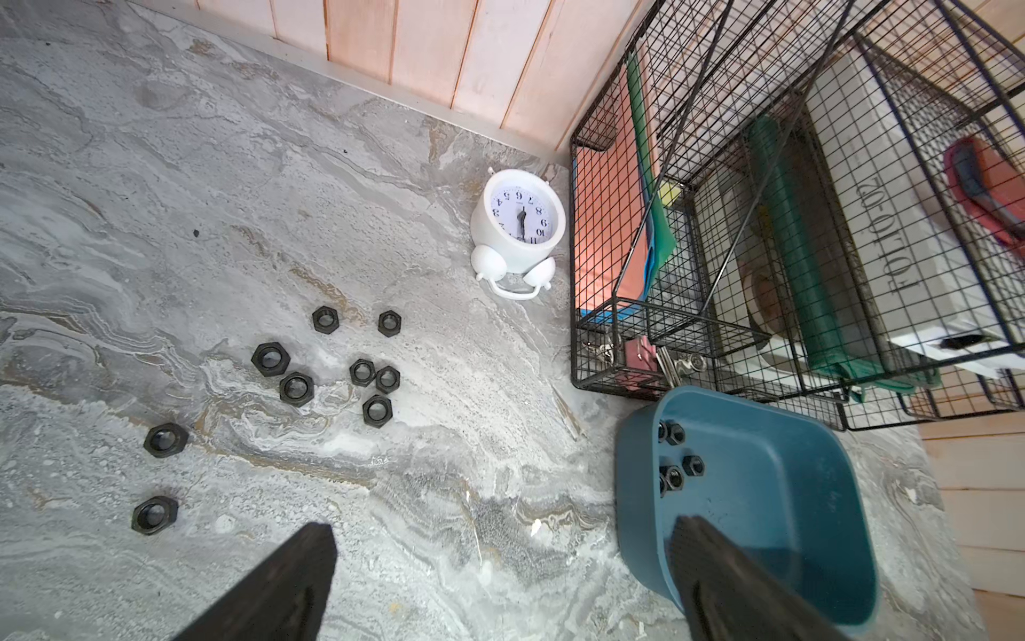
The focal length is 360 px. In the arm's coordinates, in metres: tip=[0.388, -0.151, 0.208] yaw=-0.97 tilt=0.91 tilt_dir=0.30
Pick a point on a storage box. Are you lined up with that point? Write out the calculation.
Storage box: at (777, 499)
Going straight down, the gripper lands at: (410, 502)
Gap right in the image ≈ 0.379 m
Gap up in the image ≈ -0.005 m
Image right, in the arm's axes = (cos(yaw), sin(yaw)) = (cos(-0.97), sin(-0.97)) = (0.565, -0.825)
Image up, in the arm's axes = (-sin(yaw), cos(yaw)) = (0.825, 0.565)
Move = gap right × image right + gap up × image up = 0.379 × (0.565, -0.825) + (-0.005) × (0.825, 0.565) = (0.210, -0.316) m
Goal = tip + move = (0.388, -0.151) + (0.210, -0.316) = (0.598, -0.467) m
Distance to move = √(0.210² + (-0.316)²) = 0.379 m
Lined up (within 0.02 m)? 0.379 ≥ 0.02, so no
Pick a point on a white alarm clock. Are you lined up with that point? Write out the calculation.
White alarm clock: at (518, 221)
Going straight down, the gripper lands at: (410, 502)
Gap right in the image ≈ 0.077 m
Gap up in the image ≈ 0.230 m
Image right, in the arm's axes = (cos(yaw), sin(yaw)) = (cos(-0.97), sin(-0.97)) = (0.565, -0.825)
Image up, in the arm's axes = (-sin(yaw), cos(yaw)) = (0.825, 0.565)
Move = gap right × image right + gap up × image up = 0.077 × (0.565, -0.825) + 0.230 × (0.825, 0.565) = (0.233, 0.066) m
Goal = tip + move = (0.388, -0.151) + (0.233, 0.066) = (0.621, -0.085) m
Distance to move = √(0.233² + 0.066²) = 0.242 m
Lined up (within 0.02 m)? 0.242 ≥ 0.02, so no
